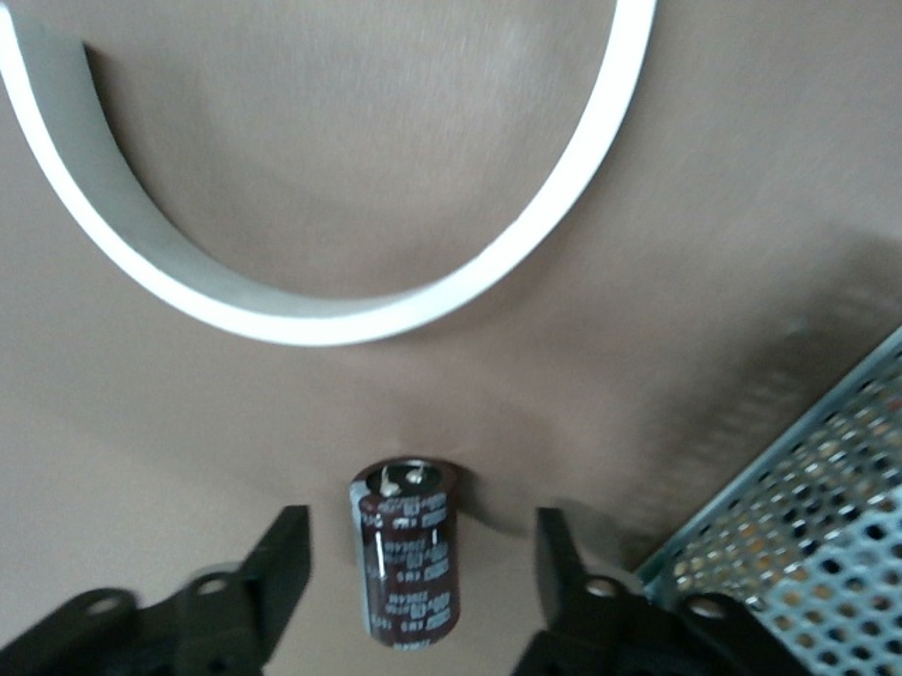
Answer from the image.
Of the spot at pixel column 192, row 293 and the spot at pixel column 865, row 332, the spot at pixel column 865, row 332 is lower.
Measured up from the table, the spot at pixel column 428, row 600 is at 23 millimeters.
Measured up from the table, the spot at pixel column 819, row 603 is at 36 millimeters.
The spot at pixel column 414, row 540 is 24 millimeters above the table.
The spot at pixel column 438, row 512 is 19 millimeters above the table.
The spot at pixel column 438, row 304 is 22 millimeters above the table.
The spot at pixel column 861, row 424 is 17 millimeters above the table.
